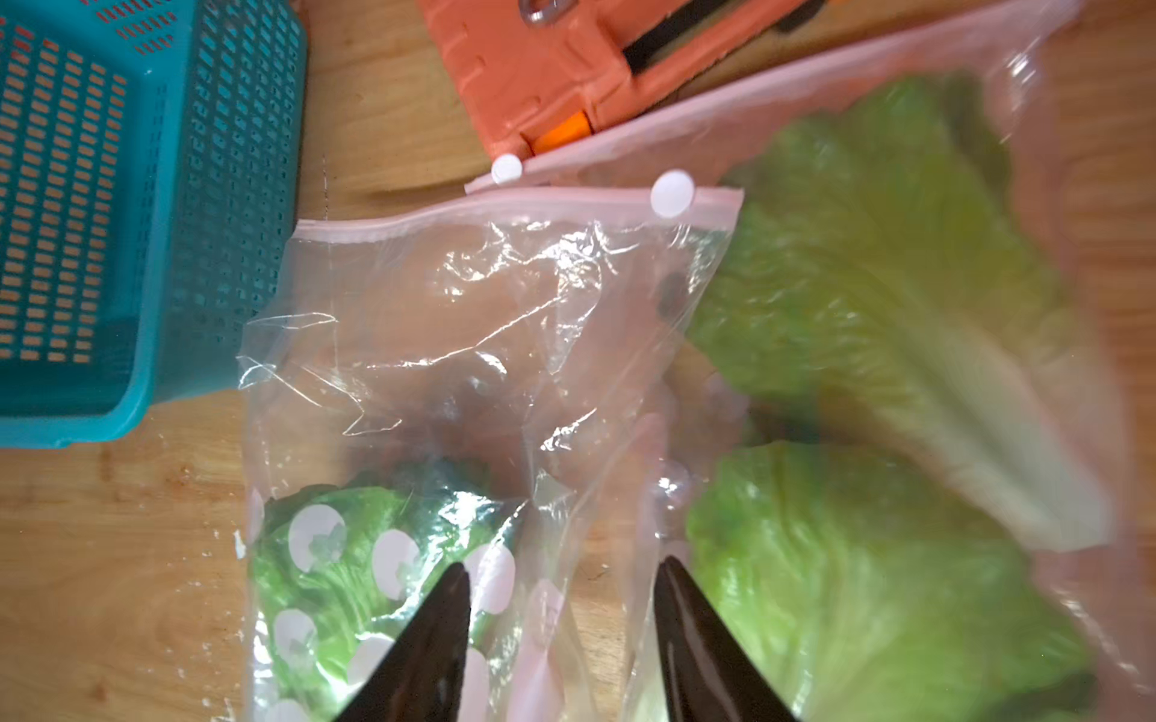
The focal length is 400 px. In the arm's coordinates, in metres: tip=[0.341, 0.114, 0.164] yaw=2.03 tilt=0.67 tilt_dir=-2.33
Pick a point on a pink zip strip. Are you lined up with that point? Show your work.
Pink zip strip: pixel (500, 212)
Spot straight below the gripper: (611, 519)
Offset right in the image ≈ -0.058 m
Offset up in the image ≈ 0.133 m
Image right, in the arm's axes = (cos(yaw), sin(yaw)) = (cos(2.03), sin(2.03)) = (-0.443, 0.896)
Image up, in the arm's axes = (-sin(yaw), cos(yaw)) = (-0.896, -0.443)
Move = offset right · image right + offset up · image up = -0.058 · (-0.443, 0.896) + 0.133 · (-0.896, -0.443) = (-0.093, -0.111) m
Goal = tip + move = (0.341, 0.114) + (-0.093, -0.111) = (0.248, 0.003) m
Length of the move = √((-0.093)² + (-0.111)²) = 0.145 m
Lined up (within 0.02 m)? 0.145 ≥ 0.02, so no
